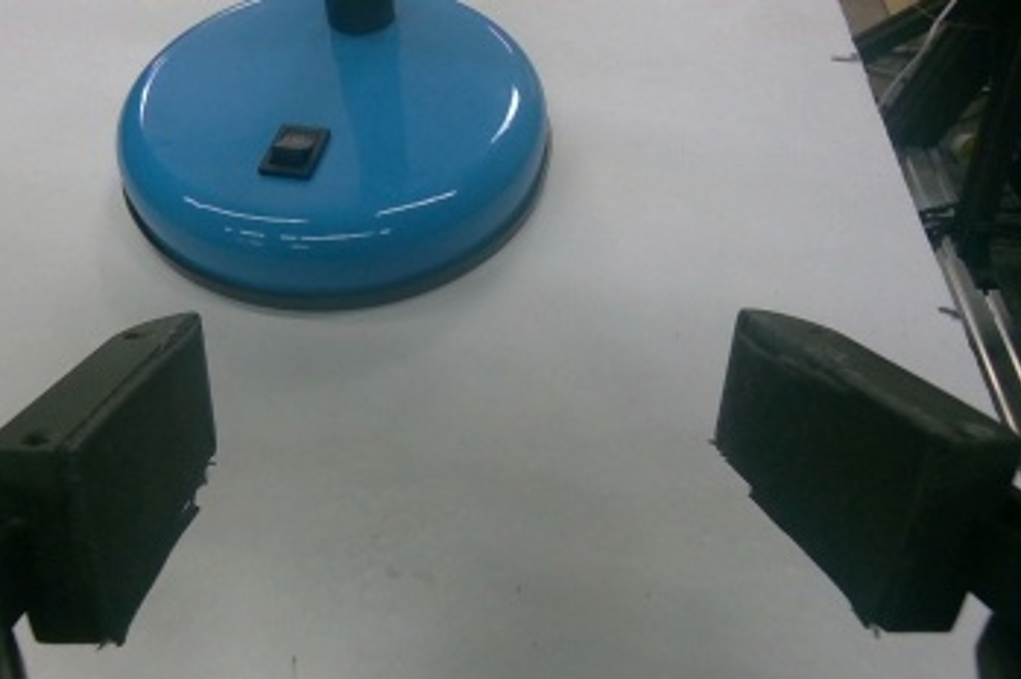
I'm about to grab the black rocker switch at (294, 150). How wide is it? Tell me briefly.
0.014m
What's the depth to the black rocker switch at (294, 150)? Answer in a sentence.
It's roughly 0.179m from the lens.
